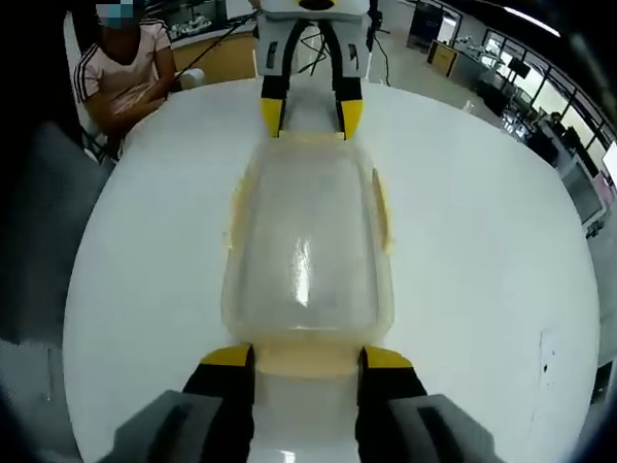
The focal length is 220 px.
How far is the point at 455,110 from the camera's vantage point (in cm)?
33.2

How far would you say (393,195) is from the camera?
196mm

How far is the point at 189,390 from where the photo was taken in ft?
0.195

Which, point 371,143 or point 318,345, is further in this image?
point 371,143

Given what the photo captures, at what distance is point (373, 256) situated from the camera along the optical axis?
0.525ft

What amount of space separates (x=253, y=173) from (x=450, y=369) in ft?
0.803

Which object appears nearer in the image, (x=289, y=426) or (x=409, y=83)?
(x=289, y=426)

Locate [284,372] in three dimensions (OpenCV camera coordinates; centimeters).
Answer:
(-1.5, 8.8, 11.4)

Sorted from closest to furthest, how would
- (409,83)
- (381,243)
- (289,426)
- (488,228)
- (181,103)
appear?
(289,426), (381,243), (488,228), (181,103), (409,83)

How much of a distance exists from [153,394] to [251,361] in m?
0.109

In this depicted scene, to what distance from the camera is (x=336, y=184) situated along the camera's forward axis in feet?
0.620

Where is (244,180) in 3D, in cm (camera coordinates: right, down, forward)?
(-5.8, -4.7, 18.9)

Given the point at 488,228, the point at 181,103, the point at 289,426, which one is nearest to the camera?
the point at 289,426

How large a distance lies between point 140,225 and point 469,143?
469 millimetres

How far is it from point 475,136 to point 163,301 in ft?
1.682

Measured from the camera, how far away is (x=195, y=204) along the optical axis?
0.593 feet

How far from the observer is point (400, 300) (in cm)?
14.9

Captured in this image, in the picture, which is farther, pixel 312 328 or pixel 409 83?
pixel 409 83

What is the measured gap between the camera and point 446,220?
187mm

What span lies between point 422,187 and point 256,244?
177 millimetres

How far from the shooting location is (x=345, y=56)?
140mm

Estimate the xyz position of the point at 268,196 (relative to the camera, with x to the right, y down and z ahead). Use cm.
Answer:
(-3.4, -3.0, 18.0)

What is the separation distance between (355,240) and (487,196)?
0.704 ft
